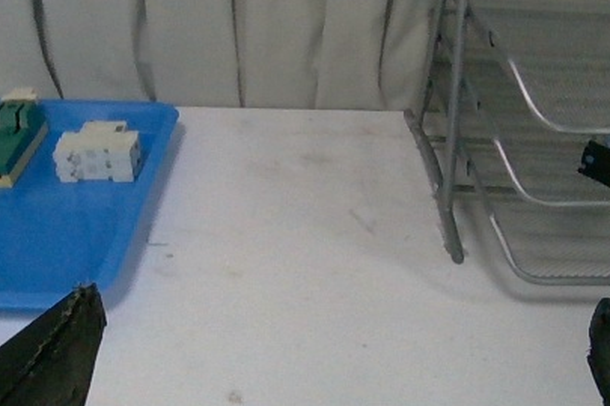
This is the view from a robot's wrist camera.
Prompt: At a 36 mm opening, is the white terminal block located at (x=97, y=152) too wide for the gripper fingers? Answer yes or no.
Response: yes

Prompt: Holding the camera still, in which sideways direction must the white terminal block located at (x=97, y=152) be moved to be centred in the image?
Response: right

